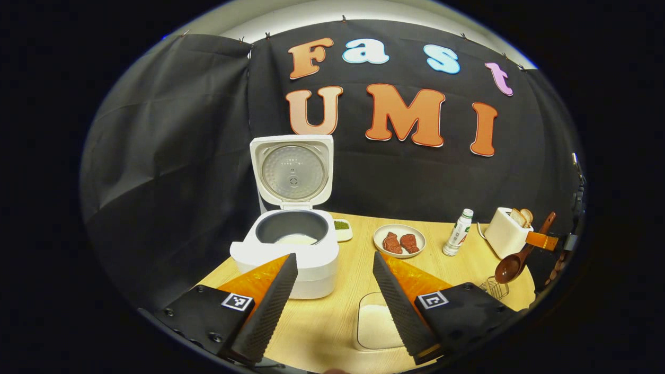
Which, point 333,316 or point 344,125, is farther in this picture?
point 344,125

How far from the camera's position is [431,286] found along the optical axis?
7.6 cm

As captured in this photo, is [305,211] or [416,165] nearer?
[305,211]

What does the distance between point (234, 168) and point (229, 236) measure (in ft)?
1.566

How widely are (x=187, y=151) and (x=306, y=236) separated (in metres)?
0.694

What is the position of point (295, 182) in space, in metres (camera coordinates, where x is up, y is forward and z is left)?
(0.016, 0.521, 0.115)

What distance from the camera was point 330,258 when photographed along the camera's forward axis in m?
0.289

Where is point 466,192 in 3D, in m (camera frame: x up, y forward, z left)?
(-0.029, 0.614, -0.630)

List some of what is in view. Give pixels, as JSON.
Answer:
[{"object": "chopstick holder", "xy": [494, 287]}, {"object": "rice cooker", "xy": [290, 249]}]

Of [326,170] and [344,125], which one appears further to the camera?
[344,125]

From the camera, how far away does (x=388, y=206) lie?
2.656 ft

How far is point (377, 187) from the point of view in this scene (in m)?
0.798

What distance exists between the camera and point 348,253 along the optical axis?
54.0cm

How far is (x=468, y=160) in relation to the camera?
0.571m

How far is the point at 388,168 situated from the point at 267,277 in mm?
737

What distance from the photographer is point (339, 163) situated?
0.834 meters

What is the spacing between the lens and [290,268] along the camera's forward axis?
12.1cm

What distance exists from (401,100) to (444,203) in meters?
0.573
